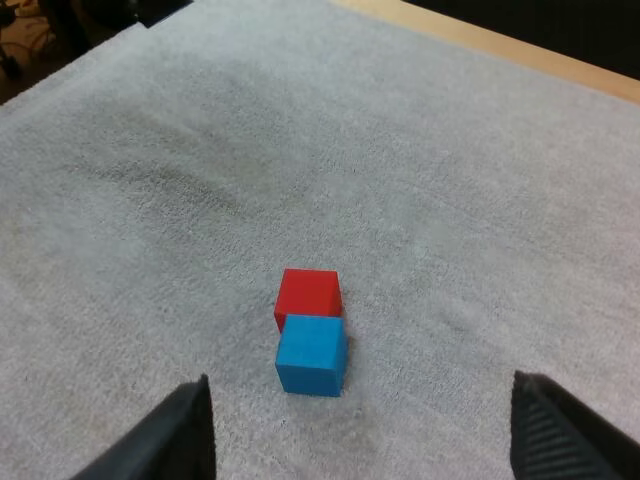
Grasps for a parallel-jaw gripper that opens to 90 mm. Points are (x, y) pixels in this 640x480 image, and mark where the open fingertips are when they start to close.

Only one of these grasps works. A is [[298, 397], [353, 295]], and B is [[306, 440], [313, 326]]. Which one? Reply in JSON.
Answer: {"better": "A", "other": "finger_hits_object"}

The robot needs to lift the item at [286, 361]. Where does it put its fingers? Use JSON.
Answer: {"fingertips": [[262, 333], [361, 340]]}

